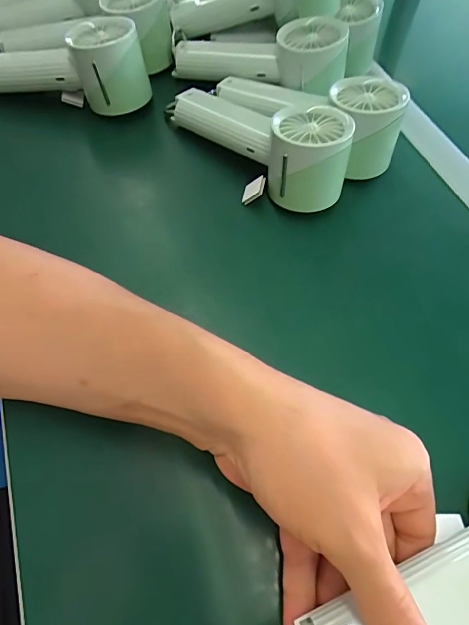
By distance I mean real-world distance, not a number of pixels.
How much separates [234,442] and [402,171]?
284 millimetres

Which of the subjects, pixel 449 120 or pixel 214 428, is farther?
pixel 449 120

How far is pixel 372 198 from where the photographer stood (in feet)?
1.152

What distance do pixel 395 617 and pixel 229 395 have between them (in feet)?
0.350

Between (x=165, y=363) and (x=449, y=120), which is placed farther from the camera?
(x=449, y=120)

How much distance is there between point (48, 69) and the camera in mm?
370

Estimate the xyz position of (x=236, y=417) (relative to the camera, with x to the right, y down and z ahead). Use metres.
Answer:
(0.001, 0.046, 0.172)

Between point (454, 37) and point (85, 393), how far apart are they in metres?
1.284

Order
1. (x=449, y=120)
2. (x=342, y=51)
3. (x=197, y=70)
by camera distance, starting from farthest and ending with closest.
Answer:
(x=449, y=120)
(x=197, y=70)
(x=342, y=51)

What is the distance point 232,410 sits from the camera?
17.3 cm

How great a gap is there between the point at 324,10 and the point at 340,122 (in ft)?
0.504

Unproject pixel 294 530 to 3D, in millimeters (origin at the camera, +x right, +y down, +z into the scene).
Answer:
(24, 87, 159)

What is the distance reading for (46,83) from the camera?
0.378m

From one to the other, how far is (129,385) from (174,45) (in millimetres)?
356

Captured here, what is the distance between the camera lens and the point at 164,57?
0.403 meters

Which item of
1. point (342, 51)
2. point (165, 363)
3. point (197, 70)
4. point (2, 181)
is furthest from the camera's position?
point (2, 181)

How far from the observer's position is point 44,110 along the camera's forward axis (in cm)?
40.9

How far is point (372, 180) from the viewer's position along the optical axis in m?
0.349

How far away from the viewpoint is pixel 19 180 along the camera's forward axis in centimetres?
49.0

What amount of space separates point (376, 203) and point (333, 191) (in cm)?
5.9

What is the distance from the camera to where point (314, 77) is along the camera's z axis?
363mm

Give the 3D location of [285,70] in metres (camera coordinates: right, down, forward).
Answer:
(0.047, -0.227, 0.370)

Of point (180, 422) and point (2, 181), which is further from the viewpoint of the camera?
point (2, 181)
